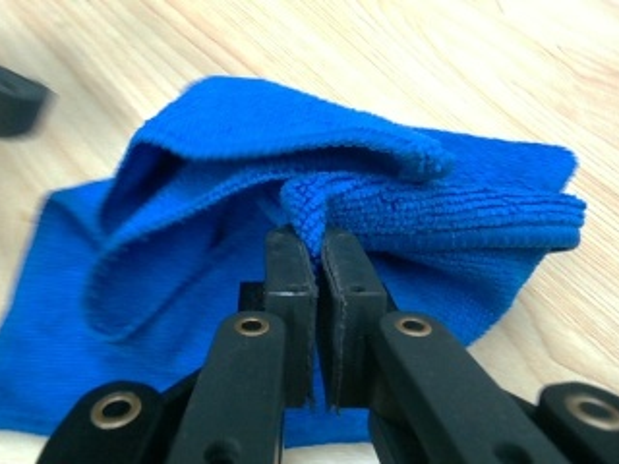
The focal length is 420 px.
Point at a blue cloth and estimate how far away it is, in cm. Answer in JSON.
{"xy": [254, 159], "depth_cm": 10.5}
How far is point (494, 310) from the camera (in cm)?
12.3
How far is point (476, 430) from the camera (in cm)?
4.8
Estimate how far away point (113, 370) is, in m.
0.134
